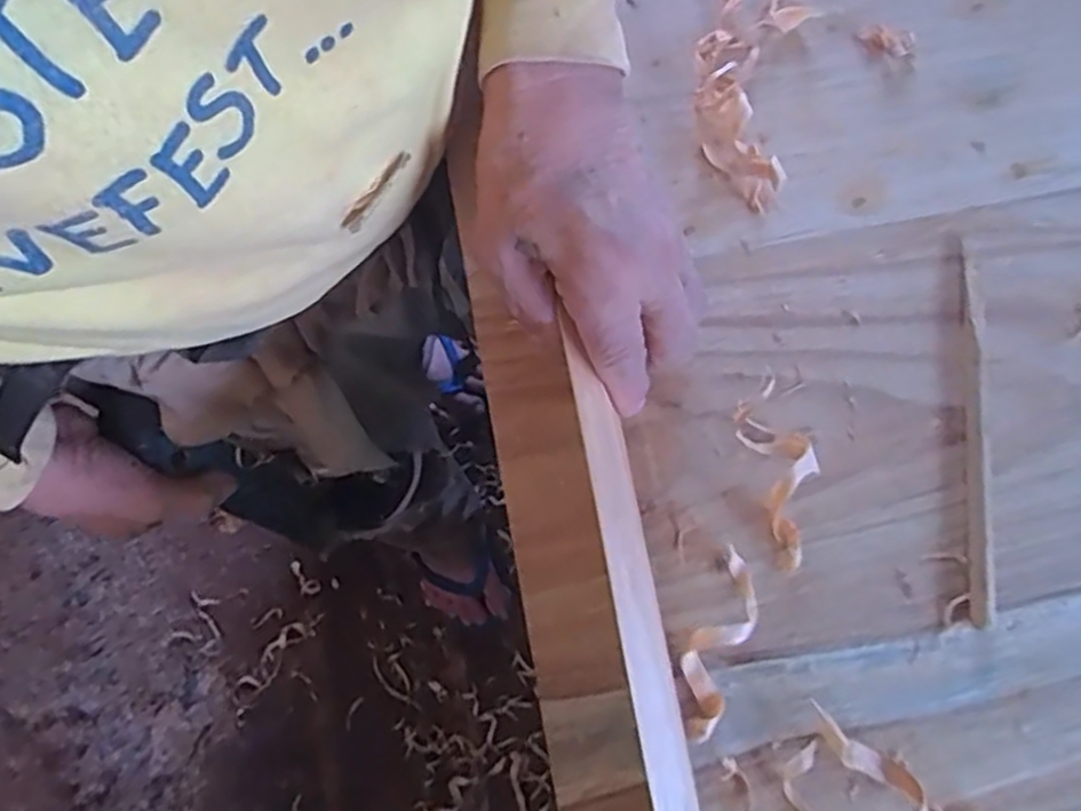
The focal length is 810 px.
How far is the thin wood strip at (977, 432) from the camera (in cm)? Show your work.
Opposite edges: (972, 249), (979, 629)
True size ≈ 18.2 cm
Size in the image = √((979 - 972)² + (629 - 249)²) = 380 px
Distance = focal length × true size / size in the image = 810 × 18.2 / 380 = 38.8 cm
